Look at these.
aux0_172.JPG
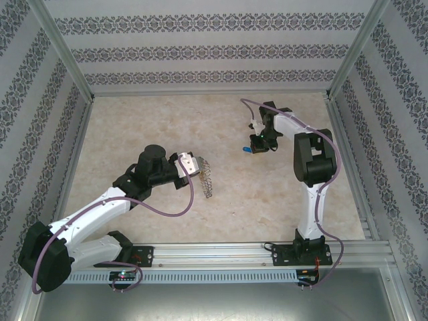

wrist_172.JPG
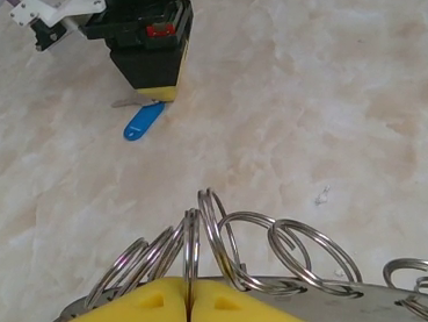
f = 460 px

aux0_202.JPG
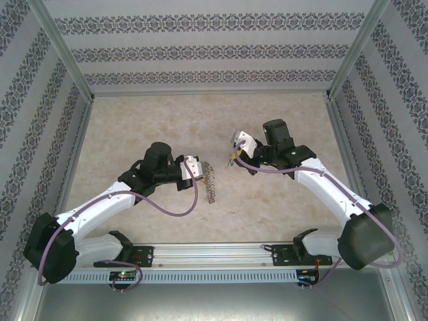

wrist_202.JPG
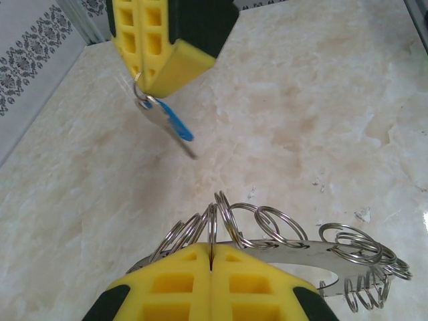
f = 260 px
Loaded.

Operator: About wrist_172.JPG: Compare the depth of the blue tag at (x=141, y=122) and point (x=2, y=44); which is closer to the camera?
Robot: The blue tag at (x=141, y=122)
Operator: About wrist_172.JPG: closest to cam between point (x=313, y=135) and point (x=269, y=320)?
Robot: Point (x=269, y=320)
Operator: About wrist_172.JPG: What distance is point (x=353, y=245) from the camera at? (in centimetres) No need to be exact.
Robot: 29 centimetres
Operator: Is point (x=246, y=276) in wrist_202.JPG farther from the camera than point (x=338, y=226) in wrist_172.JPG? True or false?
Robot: False
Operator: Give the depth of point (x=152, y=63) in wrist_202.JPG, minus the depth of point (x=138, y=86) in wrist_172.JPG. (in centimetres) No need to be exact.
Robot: -24 centimetres
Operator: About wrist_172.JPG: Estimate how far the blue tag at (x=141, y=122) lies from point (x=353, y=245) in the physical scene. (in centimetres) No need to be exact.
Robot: 21 centimetres
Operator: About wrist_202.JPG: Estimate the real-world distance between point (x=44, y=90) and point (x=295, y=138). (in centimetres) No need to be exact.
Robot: 60 centimetres
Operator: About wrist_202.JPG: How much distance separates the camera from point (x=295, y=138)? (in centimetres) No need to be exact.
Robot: 33 centimetres
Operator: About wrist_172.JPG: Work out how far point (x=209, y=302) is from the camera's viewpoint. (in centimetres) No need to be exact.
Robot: 8 centimetres
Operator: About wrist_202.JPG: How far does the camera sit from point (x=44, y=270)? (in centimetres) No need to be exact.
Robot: 33 centimetres
